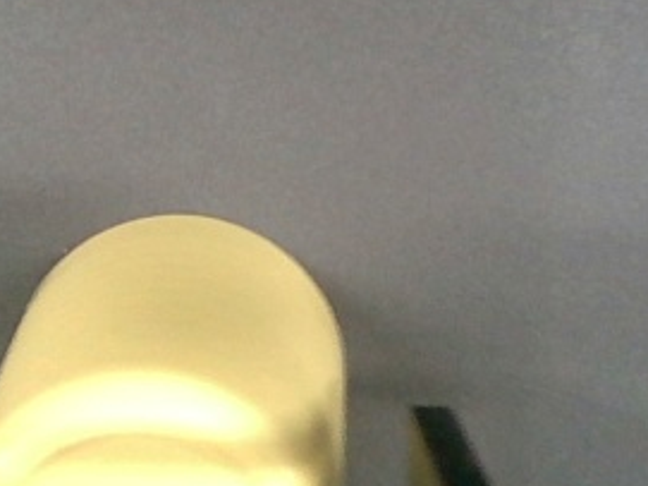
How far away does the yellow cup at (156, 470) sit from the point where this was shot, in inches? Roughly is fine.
5 inches

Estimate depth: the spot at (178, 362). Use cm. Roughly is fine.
14 centimetres

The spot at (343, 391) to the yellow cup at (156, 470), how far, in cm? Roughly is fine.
8 centimetres

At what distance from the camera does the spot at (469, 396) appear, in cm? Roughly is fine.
23 centimetres

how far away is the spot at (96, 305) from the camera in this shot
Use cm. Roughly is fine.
16 centimetres

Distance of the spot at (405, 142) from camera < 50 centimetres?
yes

